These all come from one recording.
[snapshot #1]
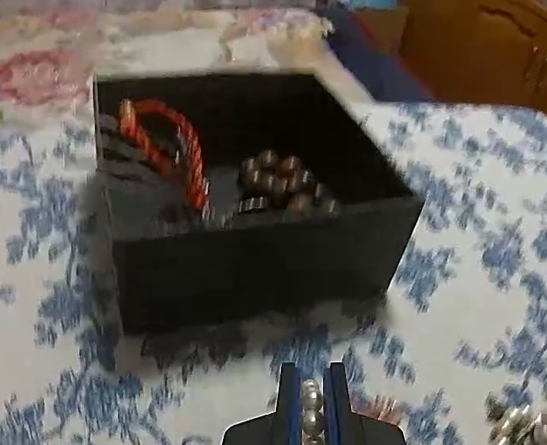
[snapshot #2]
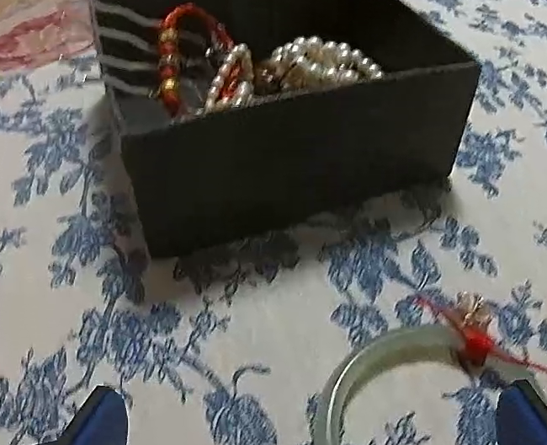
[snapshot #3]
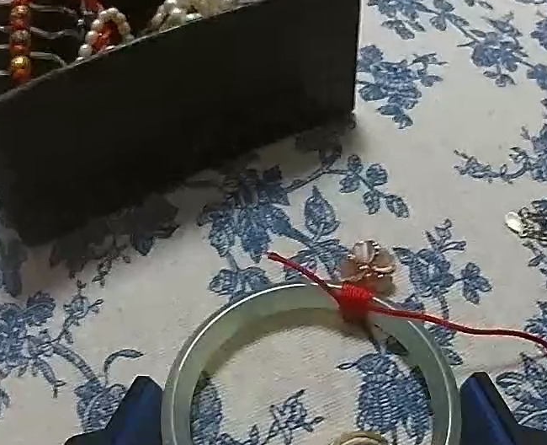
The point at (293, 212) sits 16 cm from the camera.
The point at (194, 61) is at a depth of 14 cm.
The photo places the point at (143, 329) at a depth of 14 cm.
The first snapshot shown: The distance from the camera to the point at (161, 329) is 21 cm.
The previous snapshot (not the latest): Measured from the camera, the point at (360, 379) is 15 cm away.
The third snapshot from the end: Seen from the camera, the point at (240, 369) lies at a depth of 20 cm.
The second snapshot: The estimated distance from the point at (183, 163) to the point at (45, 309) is 7 cm.
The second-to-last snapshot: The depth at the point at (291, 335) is 16 cm.
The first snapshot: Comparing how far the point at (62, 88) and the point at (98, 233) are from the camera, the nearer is the point at (98, 233).
